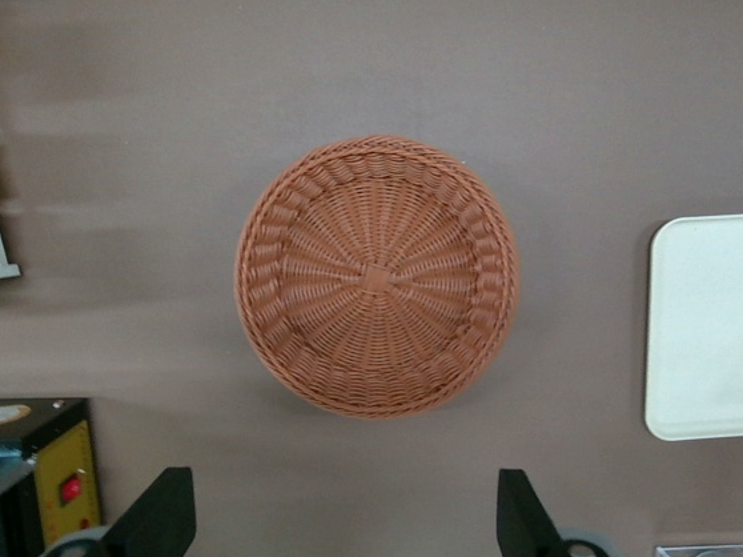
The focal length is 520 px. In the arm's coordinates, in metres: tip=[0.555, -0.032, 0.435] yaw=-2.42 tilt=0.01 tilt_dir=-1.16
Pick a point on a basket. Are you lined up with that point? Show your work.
Basket: at (377, 276)
Where the gripper would land: (373, 300)
Offset right in the picture ≈ 0.005 m
Offset up in the picture ≈ 0.027 m
Picture right, in the arm's axes = (cos(yaw), sin(yaw)) = (cos(-2.42), sin(-2.42)) = (-0.751, -0.661)
Picture up, in the arm's axes = (-sin(yaw), cos(yaw)) = (0.661, -0.751)
Move = offset right * picture right + offset up * picture up = 0.005 * (-0.751, -0.661) + 0.027 * (0.661, -0.751) = (0.014, -0.024) m
New position = tip + move = (0.555, -0.032) + (0.014, -0.024) = (0.569, -0.056) m
Length of the move = sqrt(0.014^2 + (-0.024)^2) = 0.028 m
Lined up (within 0.02 m)? 0.028 >= 0.02, so no
